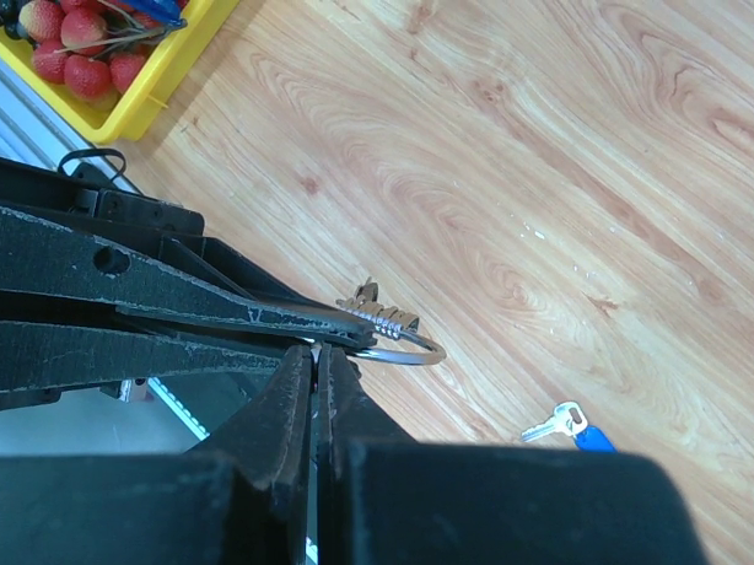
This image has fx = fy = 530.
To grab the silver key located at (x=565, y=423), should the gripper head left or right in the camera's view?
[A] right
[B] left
A
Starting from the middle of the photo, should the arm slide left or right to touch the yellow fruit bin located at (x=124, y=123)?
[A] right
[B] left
B
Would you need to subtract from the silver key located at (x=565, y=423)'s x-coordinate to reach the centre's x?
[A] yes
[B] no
A
